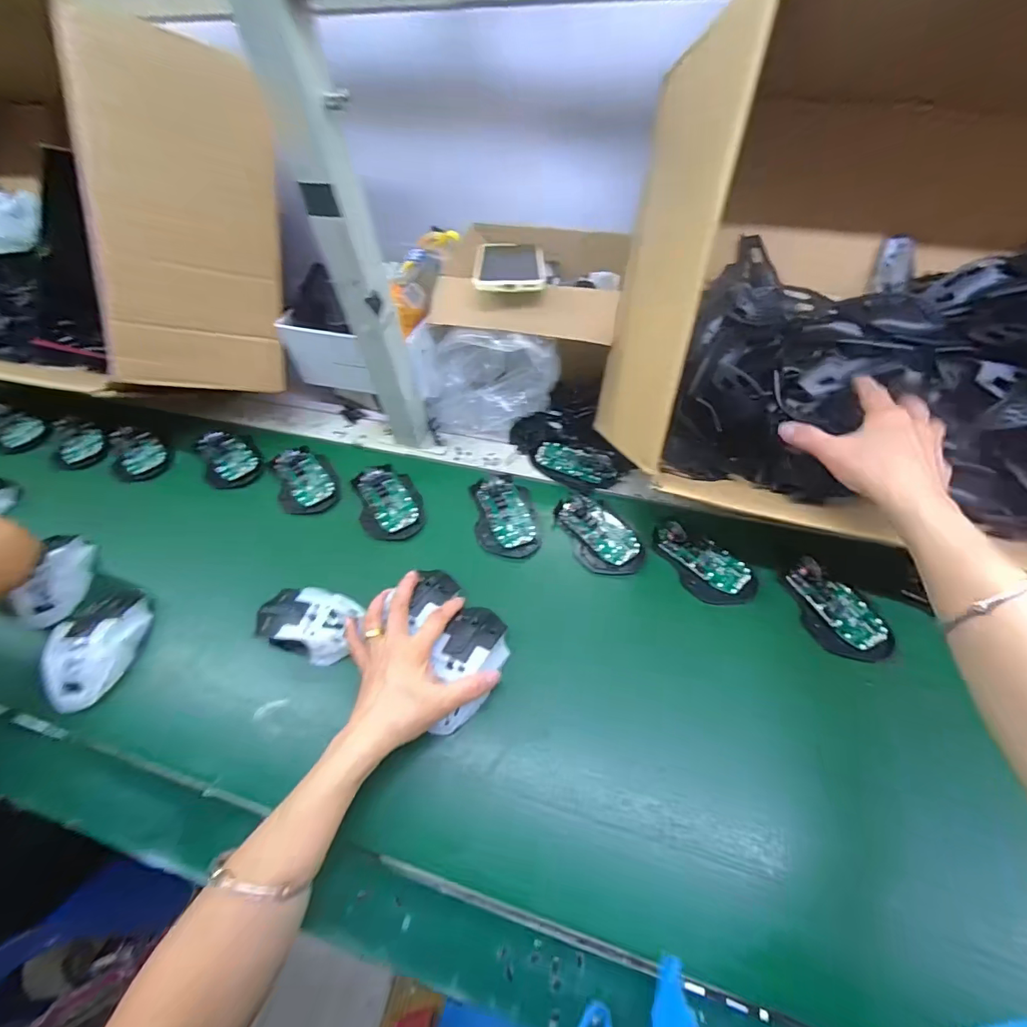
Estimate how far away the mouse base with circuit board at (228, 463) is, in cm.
60.3
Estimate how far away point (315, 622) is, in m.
0.438
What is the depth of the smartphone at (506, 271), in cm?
56.4
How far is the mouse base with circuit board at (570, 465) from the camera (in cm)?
57.8
